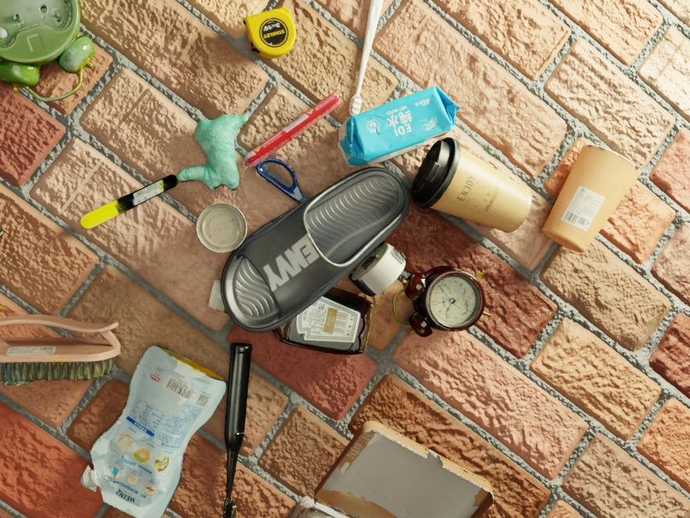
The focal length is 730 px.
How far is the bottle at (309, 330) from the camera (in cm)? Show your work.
Edges: (208, 304), (369, 327)
Real size across the line of sight: about 19.7 cm
Apparent size = sqrt((369 - 208)^2 + (327 - 304)^2) = 163 px
Depth = focal length * real size / apparent size = 730 * 19.7 / 163 = 88.2 cm
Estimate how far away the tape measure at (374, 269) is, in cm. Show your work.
Edges: (359, 289), (400, 251)
Real size across the line of sight: about 6.7 cm
Apparent size = sqrt((400 - 359)^2 + (289 - 251)^2) = 56 px
Depth = focal length * real size / apparent size = 730 * 6.7 / 56 = 87.3 cm
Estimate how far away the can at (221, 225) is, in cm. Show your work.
Edges: (195, 228), (247, 228)
Real size across the line of sight: about 5.8 cm
Apparent size = 247 - 195 = 52 px
Depth = focal length * real size / apparent size = 730 * 5.8 / 52 = 81.4 cm
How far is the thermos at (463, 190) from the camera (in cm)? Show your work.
Edges: (421, 163), (517, 229)
Real size across the line of sight: about 14.2 cm
Apparent size = sqrt((517 - 421)^2 + (229 - 163)^2) = 116 px
Depth = focal length * real size / apparent size = 730 * 14.2 / 116 = 89.4 cm
